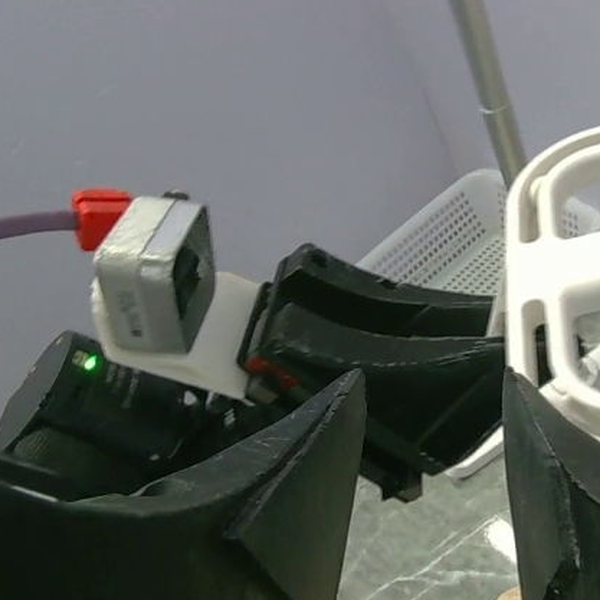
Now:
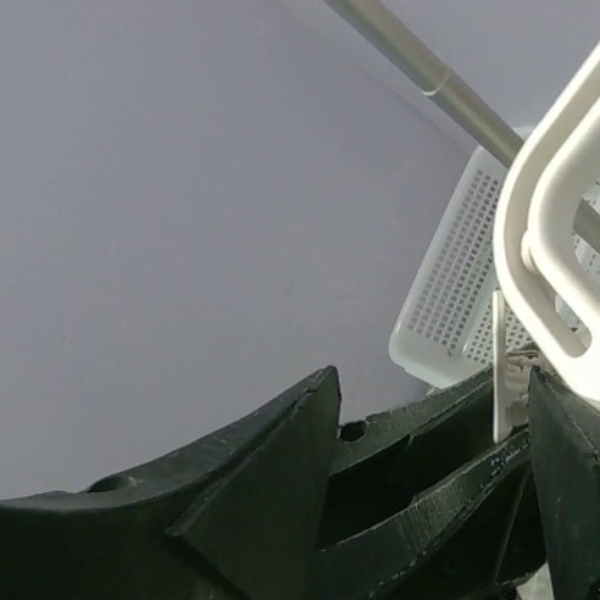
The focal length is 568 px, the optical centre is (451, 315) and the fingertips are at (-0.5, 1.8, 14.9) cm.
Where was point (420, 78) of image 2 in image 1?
[485, 98]
